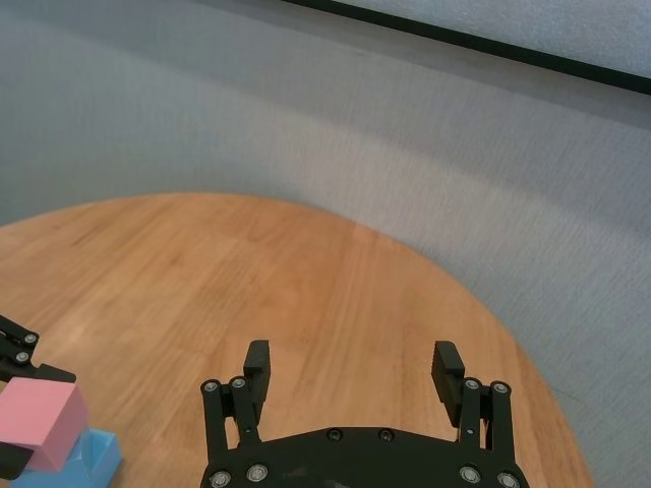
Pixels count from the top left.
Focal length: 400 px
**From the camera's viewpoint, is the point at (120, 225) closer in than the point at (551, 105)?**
no

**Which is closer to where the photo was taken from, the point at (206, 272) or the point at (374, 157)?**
point at (206, 272)

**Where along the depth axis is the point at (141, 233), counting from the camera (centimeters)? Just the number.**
45.0

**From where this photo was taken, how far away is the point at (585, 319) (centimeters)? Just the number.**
45.7

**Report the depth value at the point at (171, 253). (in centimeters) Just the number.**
43.0

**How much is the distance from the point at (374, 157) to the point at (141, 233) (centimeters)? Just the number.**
28.6

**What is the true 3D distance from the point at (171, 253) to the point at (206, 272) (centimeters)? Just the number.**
4.9

